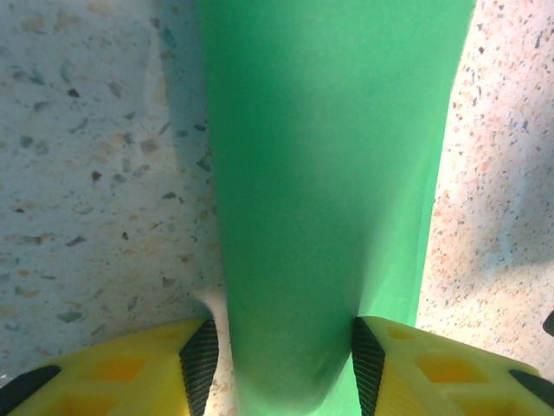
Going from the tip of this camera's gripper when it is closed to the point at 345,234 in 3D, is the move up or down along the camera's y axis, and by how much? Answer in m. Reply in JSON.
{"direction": "up", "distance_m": 0.027}

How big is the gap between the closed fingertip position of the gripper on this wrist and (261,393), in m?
0.03

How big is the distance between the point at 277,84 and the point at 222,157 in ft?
0.06

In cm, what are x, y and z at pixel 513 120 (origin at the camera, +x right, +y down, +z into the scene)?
(9.5, -3.5, 13.4)

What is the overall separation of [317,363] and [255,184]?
64mm

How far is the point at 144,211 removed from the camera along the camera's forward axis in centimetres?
7.3

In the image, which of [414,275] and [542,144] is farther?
[542,144]

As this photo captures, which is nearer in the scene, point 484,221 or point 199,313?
point 199,313

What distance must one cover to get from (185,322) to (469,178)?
11.7 cm

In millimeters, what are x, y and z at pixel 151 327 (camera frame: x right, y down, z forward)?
(-31, 30, 83)

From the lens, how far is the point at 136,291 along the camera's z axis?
0.08 metres

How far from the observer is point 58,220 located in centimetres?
6.6

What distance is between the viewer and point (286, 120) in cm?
7.5

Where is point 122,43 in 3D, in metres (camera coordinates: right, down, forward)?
(-0.029, -0.030, 0.062)

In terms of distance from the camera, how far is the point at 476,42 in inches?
4.27

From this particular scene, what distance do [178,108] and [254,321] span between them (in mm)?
59

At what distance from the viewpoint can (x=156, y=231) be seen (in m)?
0.08

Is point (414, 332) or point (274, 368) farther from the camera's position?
point (274, 368)

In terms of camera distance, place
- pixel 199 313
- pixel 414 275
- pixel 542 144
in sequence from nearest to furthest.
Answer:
pixel 199 313 → pixel 414 275 → pixel 542 144

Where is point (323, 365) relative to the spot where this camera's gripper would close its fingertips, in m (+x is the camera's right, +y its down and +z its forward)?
(0.014, 0.017, 0.015)

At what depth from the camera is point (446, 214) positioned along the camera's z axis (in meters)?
0.13

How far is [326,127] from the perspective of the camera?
7.9cm

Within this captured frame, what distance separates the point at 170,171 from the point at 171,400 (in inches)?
1.78

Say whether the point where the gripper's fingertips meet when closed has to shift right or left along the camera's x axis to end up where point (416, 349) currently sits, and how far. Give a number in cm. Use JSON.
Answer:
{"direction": "right", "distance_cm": 2.7}

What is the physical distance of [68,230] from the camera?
0.07 m

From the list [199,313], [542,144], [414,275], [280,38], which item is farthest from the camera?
[542,144]
